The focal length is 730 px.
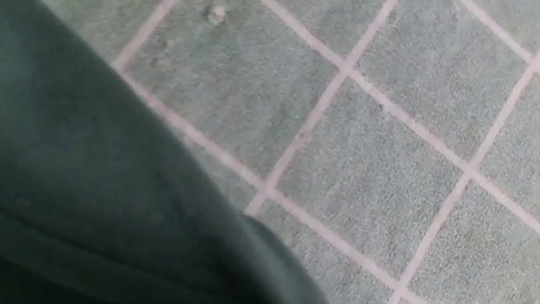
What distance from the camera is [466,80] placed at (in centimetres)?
20.9

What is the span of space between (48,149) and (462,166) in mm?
117

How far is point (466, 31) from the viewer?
21.0cm

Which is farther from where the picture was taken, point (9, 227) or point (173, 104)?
point (173, 104)

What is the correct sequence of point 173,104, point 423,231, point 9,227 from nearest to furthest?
point 9,227, point 173,104, point 423,231

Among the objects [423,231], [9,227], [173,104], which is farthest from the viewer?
[423,231]

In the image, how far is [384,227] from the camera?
0.20 m

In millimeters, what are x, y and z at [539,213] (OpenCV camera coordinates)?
(80, 18, 214)

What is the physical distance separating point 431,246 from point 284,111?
56 mm

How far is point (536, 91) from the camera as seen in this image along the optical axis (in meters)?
0.22

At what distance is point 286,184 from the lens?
0.616 ft

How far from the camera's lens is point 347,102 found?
0.641 ft

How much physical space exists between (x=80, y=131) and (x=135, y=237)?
2.3cm

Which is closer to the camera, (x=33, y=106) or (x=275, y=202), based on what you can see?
(x=33, y=106)

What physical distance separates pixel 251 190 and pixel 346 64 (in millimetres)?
43

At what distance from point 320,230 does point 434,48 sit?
0.203 feet

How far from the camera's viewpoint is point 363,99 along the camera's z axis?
0.20 metres

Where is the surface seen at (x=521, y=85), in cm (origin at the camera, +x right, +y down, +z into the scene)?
(7.4, -2.0, 21.5)

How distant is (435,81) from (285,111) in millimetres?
47

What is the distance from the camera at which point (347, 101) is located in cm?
19.6

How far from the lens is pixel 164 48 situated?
0.18m

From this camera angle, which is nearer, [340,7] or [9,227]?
[9,227]

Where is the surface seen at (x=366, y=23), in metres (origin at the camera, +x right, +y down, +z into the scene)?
(0.026, -0.035, 0.199)
